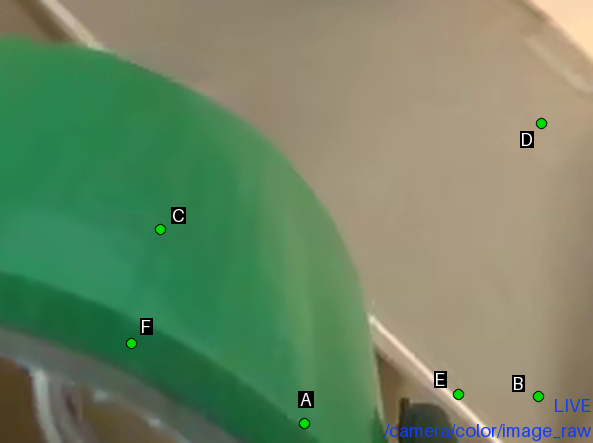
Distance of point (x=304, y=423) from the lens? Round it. approximately 0.08 m
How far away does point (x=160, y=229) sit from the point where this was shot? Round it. approximately 0.09 m
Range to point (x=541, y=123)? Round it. approximately 0.26 m
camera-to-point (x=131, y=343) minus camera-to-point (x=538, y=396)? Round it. approximately -0.14 m
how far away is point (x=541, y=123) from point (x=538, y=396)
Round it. approximately 0.09 m
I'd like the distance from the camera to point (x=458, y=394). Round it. approximately 0.20 m
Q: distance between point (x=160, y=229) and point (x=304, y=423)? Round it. approximately 0.02 m
